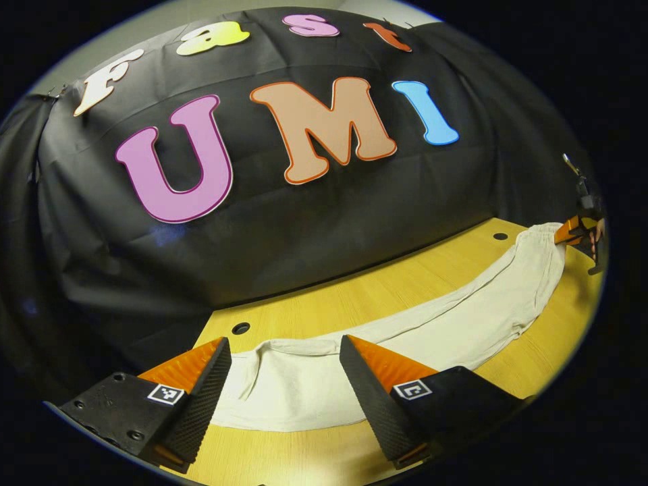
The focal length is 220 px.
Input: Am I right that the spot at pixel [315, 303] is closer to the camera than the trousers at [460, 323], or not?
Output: No
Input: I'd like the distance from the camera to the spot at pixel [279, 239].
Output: From the viewpoint of this photo, the spot at pixel [279, 239] is 0.525 m away.
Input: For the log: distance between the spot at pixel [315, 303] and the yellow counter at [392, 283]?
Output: The real-world distance between the spot at pixel [315, 303] and the yellow counter at [392, 283] is approximately 0.207 m.
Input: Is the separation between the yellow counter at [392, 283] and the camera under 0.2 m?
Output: No
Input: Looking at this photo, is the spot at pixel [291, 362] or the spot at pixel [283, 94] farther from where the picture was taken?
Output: Checking the spot at pixel [291, 362] against the spot at pixel [283, 94], the farther from the camera turns out to be the spot at pixel [283, 94].
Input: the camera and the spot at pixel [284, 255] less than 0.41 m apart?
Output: No
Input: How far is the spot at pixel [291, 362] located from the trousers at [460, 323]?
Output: In the real scene, the spot at pixel [291, 362] and the trousers at [460, 323] are separated by 0.320 m, point to point.
